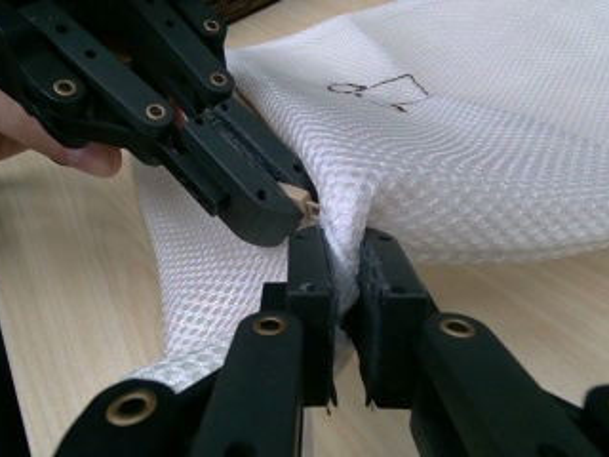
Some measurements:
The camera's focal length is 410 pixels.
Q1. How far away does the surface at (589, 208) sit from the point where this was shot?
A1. 12.7 centimeters

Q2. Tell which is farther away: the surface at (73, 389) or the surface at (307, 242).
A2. The surface at (73, 389)

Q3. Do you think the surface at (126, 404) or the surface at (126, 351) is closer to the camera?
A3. The surface at (126, 404)

